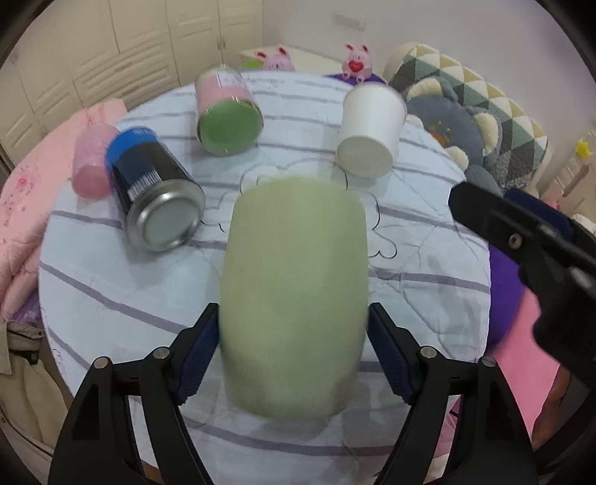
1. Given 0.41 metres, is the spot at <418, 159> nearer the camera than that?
yes
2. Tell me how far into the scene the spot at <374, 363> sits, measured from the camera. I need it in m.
approx. 0.124 metres
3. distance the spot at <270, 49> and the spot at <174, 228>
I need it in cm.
approx. 171.1 centimetres
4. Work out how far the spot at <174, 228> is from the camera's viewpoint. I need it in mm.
approx. 144 millimetres
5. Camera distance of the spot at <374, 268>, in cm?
approx. 16.1 centimetres
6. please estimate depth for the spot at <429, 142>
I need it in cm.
approx. 25.3 centimetres
